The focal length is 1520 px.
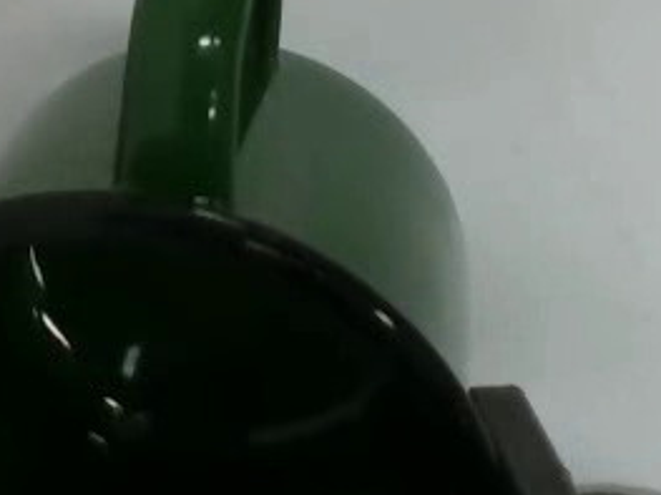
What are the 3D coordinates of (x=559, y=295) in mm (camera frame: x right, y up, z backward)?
(42, -9, -284)

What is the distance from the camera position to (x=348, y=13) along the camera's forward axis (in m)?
0.291

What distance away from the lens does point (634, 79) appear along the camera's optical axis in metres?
0.284

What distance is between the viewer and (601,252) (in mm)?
283

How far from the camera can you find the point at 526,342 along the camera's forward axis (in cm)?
28.4

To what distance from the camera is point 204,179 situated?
16.6cm

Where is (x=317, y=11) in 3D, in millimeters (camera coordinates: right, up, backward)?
(-2, 45, -291)

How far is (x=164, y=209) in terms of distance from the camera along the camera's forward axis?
159mm

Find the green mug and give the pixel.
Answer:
(370, 187)

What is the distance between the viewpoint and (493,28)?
287 millimetres

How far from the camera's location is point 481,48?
28.7cm
